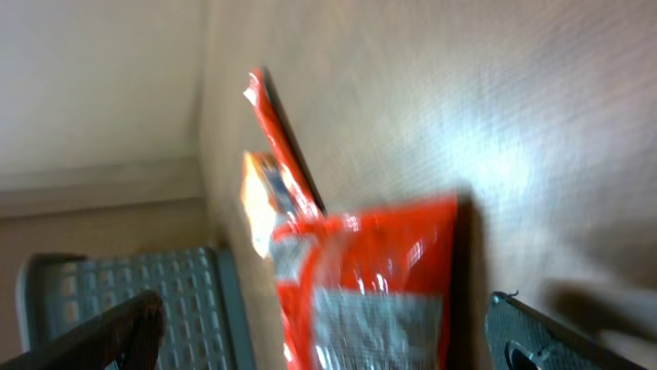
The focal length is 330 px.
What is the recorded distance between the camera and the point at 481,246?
110 mm

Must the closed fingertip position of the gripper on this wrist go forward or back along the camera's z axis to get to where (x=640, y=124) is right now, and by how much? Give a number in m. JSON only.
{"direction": "back", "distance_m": 0.025}

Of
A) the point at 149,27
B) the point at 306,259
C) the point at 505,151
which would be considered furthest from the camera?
the point at 149,27

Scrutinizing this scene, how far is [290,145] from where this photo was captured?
0.828ft

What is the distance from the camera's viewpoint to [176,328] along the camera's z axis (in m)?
0.506

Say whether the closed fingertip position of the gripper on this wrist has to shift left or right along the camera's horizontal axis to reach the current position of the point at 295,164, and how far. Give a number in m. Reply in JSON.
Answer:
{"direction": "left", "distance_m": 0.021}

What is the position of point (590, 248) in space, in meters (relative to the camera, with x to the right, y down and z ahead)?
(0.065, 0.016, 0.081)

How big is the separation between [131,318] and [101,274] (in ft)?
1.656

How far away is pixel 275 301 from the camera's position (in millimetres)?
362

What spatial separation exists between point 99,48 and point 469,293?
1.912 ft

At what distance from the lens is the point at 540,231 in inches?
3.62

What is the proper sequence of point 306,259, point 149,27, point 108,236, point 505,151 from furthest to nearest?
point 108,236, point 149,27, point 306,259, point 505,151

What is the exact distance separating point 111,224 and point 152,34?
547 mm

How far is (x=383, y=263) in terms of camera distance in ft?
0.384

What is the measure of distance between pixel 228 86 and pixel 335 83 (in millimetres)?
279

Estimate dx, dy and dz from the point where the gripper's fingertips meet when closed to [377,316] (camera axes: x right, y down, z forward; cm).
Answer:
(1.8, 1.1, 2.1)

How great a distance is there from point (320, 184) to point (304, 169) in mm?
26

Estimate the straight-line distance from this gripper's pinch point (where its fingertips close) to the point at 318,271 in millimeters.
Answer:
39

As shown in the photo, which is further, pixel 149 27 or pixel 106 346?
pixel 149 27

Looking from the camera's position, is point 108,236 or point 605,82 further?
point 108,236

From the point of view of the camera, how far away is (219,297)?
549mm

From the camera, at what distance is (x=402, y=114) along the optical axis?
0.445 ft

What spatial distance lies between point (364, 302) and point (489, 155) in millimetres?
65

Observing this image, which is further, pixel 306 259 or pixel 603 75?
pixel 306 259

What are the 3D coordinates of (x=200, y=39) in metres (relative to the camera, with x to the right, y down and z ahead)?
(-0.194, -0.225, 0.515)

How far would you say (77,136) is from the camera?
684 millimetres

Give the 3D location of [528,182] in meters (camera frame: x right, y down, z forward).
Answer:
(0.057, -0.001, 0.093)
